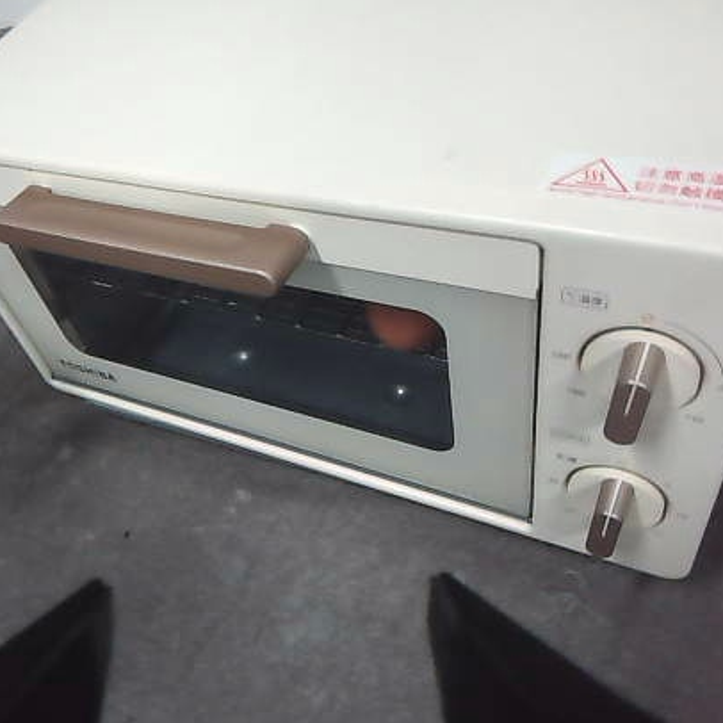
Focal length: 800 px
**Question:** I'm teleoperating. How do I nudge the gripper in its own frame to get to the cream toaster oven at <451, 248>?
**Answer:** right 0.058 m; up 0.028 m; forward 0.151 m

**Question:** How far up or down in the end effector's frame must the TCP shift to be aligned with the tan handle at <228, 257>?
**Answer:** up 0.022 m

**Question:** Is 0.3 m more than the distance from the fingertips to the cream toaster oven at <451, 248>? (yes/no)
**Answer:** yes

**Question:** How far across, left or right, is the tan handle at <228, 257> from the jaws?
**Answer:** left 0.013 m

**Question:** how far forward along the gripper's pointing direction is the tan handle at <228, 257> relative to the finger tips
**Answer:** 0.172 m

